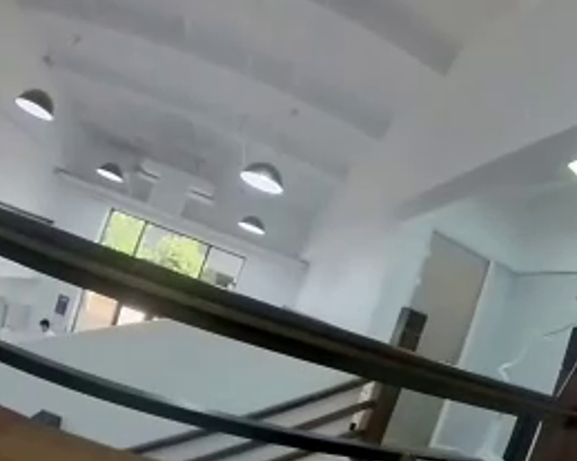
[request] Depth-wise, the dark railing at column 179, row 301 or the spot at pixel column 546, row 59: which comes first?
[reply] The dark railing at column 179, row 301 is closer to the camera.
